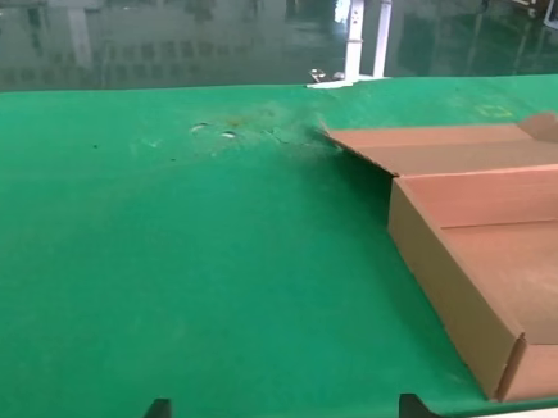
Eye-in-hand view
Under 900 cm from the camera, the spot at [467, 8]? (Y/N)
Y
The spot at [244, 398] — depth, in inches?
10.9 in
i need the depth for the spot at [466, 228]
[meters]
0.432 m
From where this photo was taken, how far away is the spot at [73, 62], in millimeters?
2781 mm
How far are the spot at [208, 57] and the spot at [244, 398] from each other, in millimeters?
2841 mm
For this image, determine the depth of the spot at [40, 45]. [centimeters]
302.2 cm
